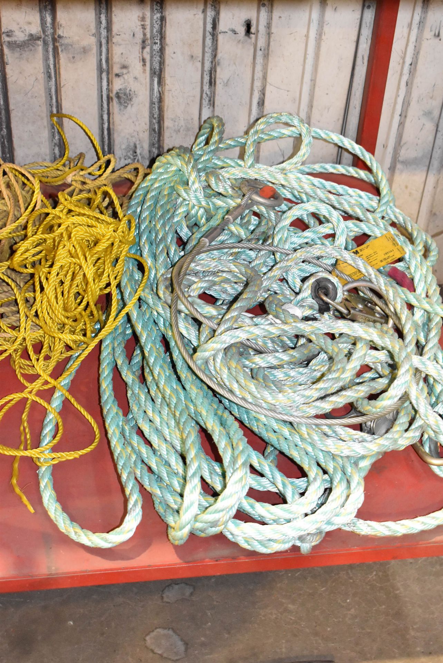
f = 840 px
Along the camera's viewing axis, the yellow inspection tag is 1.50 meters out.
